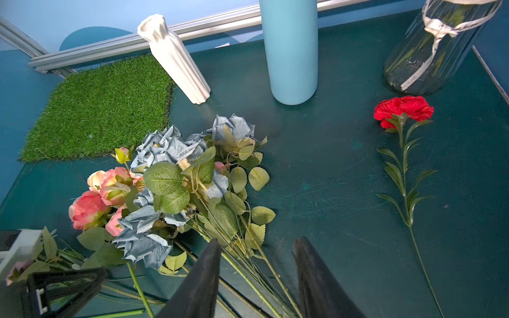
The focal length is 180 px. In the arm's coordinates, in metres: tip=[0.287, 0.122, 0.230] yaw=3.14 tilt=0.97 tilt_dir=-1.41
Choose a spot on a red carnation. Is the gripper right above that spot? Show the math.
Red carnation: at (403, 108)
Going straight down, the gripper lands at: (286, 251)
Error right in the image ≈ 0.203 m
Error up in the image ≈ 0.189 m
Image right, in the arm's axes = (cos(yaw), sin(yaw)) = (cos(3.14), sin(3.14)) = (-1.000, 0.002)
Image up, in the arm's axes = (-sin(yaw), cos(yaw)) = (-0.002, -1.000)
Move = error right * image right + error up * image up = 0.203 * (-1.000, 0.002) + 0.189 * (-0.002, -1.000) = (-0.203, -0.189) m
New position = tip + move = (0.287, 0.122) + (-0.203, -0.189) = (0.084, -0.067) m
Length of the move = sqrt((-0.203)^2 + (-0.189)^2) = 0.277 m
Lined up (within 0.02 m)? 0.277 >= 0.02, so no
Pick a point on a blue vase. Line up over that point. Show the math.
Blue vase: at (290, 54)
Going straight down, the gripper lands at: (286, 251)
Error right in the image ≈ 0.036 m
Error up in the image ≈ 0.257 m
Image right, in the arm's axes = (cos(yaw), sin(yaw)) = (cos(3.14), sin(3.14)) = (-1.000, 0.002)
Image up, in the arm's axes = (-sin(yaw), cos(yaw)) = (-0.002, -1.000)
Move = error right * image right + error up * image up = 0.036 * (-1.000, 0.002) + 0.257 * (-0.002, -1.000) = (-0.037, -0.257) m
New position = tip + move = (0.287, 0.122) + (-0.037, -0.257) = (0.250, -0.135) m
Length of the move = sqrt((-0.037)^2 + (-0.257)^2) = 0.260 m
Lined up to begin with (within 0.02 m)? 0.260 >= 0.02, so no
